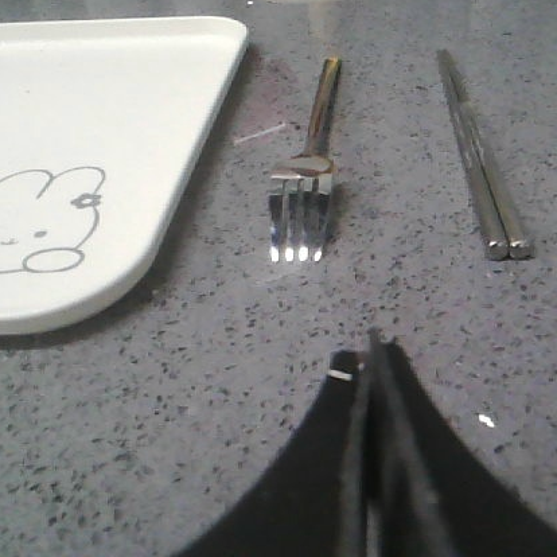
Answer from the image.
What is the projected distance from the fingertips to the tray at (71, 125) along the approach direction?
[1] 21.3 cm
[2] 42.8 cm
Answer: [1] 21.3 cm
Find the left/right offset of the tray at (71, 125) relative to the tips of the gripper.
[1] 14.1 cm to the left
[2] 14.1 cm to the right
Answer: [1] 14.1 cm to the left
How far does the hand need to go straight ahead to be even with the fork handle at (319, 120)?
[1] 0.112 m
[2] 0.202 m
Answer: [2] 0.202 m
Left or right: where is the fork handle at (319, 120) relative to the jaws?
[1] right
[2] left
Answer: [2] left
